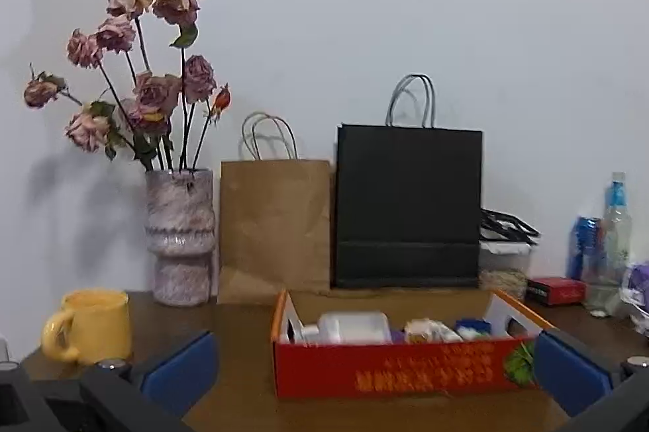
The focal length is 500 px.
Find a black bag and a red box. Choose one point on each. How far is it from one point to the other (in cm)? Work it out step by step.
Black bag: at (407, 186), depth ≈ 84.2 cm
Red box: at (496, 362), depth ≈ 52.8 cm
Difference in the image plane ≈ 22.9 cm
Depth difference = 84.2 - 52.8 = 31.4 cm
Straight-line distance = √(difference in the image plane² + depth difference²) = √(22.9² + 31.4²) = 38.9 cm
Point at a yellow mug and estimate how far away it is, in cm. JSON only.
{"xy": [87, 329], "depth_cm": 52.2}
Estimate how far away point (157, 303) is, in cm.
82.0
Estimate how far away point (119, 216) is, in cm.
89.7
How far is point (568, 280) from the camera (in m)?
0.95
